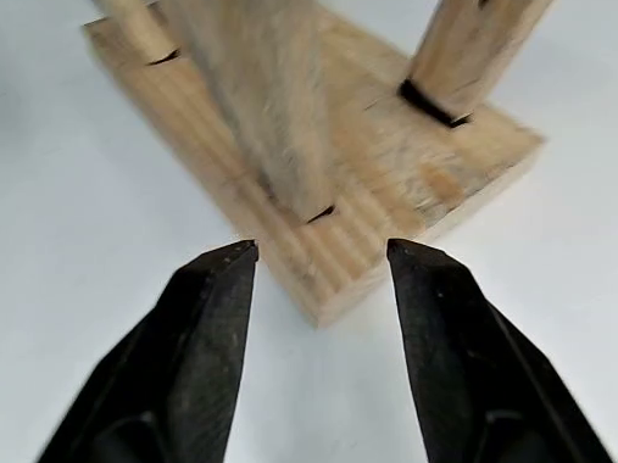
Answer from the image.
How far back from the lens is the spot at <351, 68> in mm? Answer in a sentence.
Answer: The depth is 213 mm.
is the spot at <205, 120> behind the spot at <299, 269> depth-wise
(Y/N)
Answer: Y
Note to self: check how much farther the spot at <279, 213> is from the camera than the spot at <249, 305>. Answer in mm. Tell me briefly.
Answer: 69 mm.
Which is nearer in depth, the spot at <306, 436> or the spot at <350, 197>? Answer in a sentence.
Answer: The closer one is the spot at <306, 436>.
